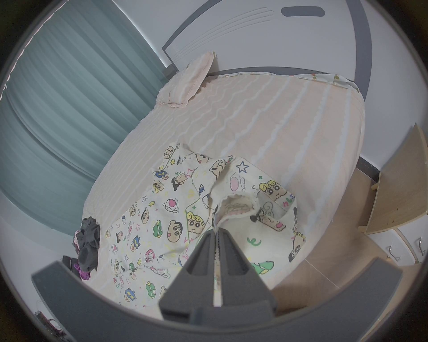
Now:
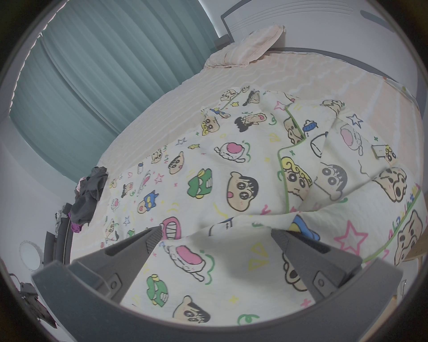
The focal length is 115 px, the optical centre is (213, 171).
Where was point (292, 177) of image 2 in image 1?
[191, 223]
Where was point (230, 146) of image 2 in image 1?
[170, 201]
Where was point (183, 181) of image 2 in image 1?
[150, 228]
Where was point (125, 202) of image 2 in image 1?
[121, 246]
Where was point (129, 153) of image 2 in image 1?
[111, 205]
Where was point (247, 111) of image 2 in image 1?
[178, 171]
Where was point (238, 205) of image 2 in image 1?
[173, 239]
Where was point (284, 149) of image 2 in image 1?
[189, 206]
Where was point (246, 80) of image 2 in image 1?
[181, 130]
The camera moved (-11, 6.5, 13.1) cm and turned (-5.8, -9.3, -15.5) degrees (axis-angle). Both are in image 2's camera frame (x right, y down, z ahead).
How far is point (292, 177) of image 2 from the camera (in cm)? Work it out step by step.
Match in image 1: (191, 223)
Lens distortion: too large to triangulate
Depth ≈ 10.3 cm
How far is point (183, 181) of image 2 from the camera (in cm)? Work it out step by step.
Match in image 1: (150, 228)
Lens distortion: too large to triangulate
Depth ≈ 18.4 cm
